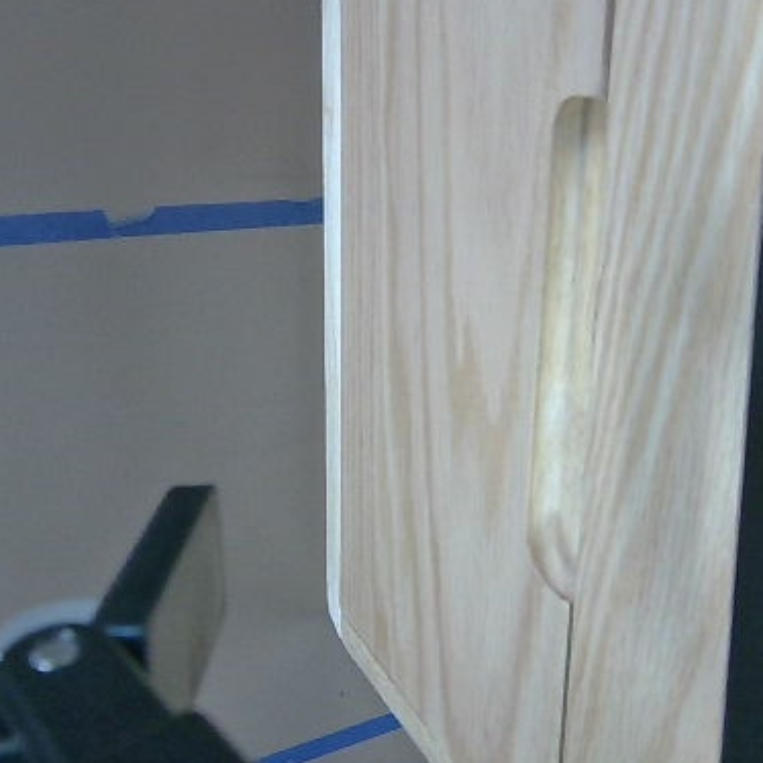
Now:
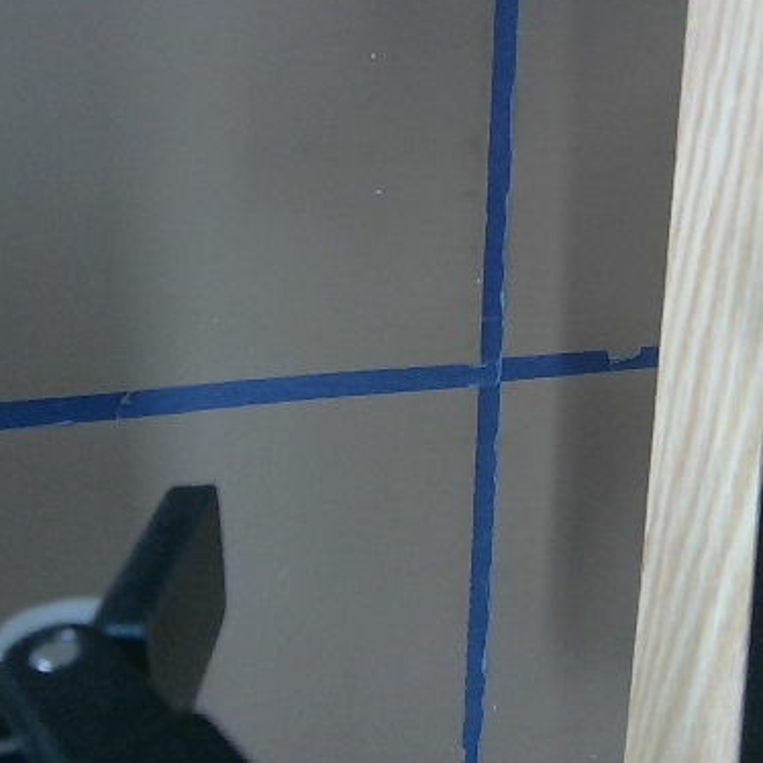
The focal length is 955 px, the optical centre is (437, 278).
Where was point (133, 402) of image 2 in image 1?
out of view
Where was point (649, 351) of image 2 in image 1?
[170, 211]
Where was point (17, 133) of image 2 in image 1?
out of view
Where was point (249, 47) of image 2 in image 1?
out of view
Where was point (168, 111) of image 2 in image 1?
out of view
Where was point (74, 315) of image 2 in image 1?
out of view
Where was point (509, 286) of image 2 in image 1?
out of view
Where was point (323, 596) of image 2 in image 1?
out of view
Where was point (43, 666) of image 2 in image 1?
on the gripper
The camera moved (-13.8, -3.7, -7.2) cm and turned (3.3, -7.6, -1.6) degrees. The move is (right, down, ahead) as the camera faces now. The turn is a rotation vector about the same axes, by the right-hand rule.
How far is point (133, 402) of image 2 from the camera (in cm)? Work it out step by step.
In image 1: out of view, so can't triangulate
Depth by eye ≈ 33.5 cm
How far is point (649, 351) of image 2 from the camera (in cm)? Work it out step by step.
In image 1: (170, 211)
Lens distortion: small
Without the rotation = (170, 211) rotated by (-3.3, 7.6, 1.6) degrees = (304, 262)
Shift in x = 304 - 649 = -345 px
Pixels from centre = 304 - 437 = -133 px
Depth = (focal length * move right - pixels from centre * move ahead) / shift = (955 * (-13.8) - (-133) * (-7.2)) / (-345) = (-13179 - 957.6) / (-345) = -14136.6 / (-345) = 41.0 cm
